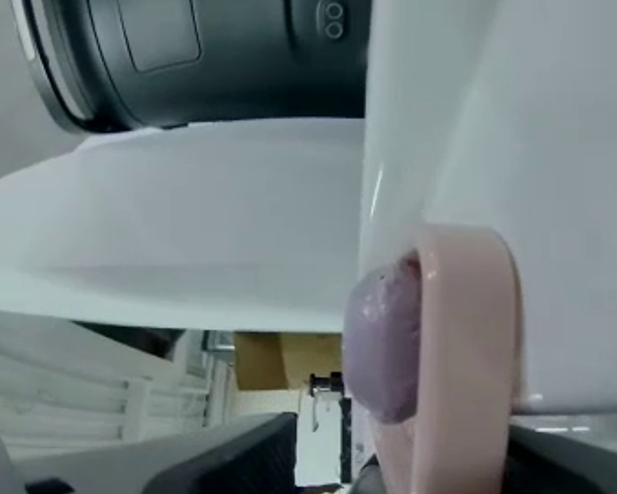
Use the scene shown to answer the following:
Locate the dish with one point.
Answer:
(457, 370)

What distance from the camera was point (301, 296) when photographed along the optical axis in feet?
0.944

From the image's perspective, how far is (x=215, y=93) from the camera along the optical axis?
42.5 cm

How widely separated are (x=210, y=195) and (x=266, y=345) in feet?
3.978

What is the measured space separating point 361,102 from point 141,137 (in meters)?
0.355

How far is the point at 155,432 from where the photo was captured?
8.056 feet

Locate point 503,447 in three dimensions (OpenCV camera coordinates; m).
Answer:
(0.041, 0.044, 0.040)

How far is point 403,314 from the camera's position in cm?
7.0

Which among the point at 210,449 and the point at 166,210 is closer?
the point at 210,449

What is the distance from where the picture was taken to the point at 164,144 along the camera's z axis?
40.0 centimetres

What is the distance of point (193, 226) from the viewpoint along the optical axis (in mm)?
297

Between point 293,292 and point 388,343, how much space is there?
8.70 inches

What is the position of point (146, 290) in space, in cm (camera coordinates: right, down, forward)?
(-19.4, 4.7, 31.5)

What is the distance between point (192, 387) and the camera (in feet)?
10.231

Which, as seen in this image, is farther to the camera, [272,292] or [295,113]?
[295,113]

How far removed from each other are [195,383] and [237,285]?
3.635m

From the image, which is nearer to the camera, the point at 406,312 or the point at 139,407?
the point at 406,312

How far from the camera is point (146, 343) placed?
8.302 ft
